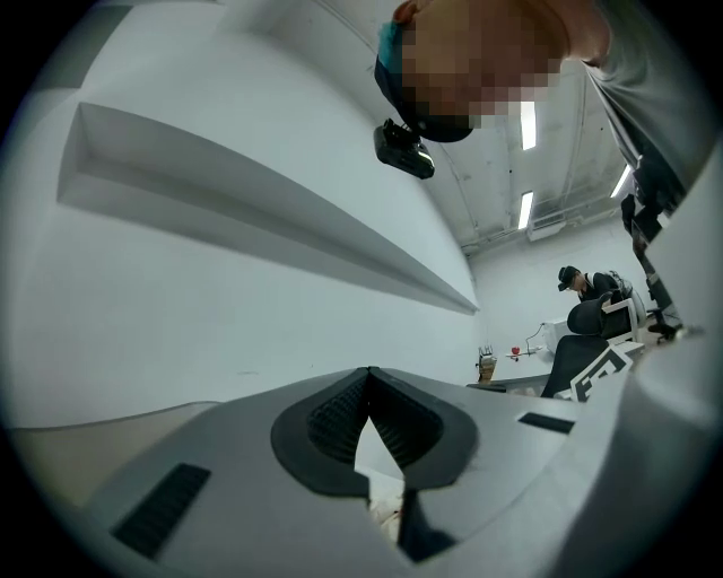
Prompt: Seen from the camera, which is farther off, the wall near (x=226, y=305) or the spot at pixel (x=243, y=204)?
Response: the spot at pixel (x=243, y=204)

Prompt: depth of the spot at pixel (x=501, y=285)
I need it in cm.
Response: 343.3 centimeters

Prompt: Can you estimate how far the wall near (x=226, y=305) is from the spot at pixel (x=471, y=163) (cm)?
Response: 299.8 centimeters

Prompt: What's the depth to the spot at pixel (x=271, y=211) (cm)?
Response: 44.2 centimeters

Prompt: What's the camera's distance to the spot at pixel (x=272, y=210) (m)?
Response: 0.440 meters

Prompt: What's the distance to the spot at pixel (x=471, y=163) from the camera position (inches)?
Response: 73.2 inches

